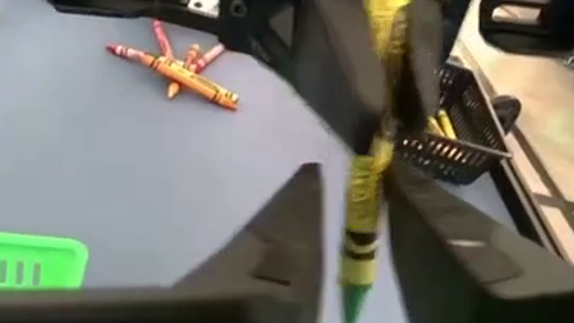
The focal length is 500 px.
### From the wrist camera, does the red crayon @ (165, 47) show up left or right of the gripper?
left

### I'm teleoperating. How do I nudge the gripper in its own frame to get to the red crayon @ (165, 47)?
14.6 centimetres to the left, 5.9 centimetres down and 36.9 centimetres forward

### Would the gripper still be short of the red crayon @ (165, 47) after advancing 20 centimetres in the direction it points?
yes

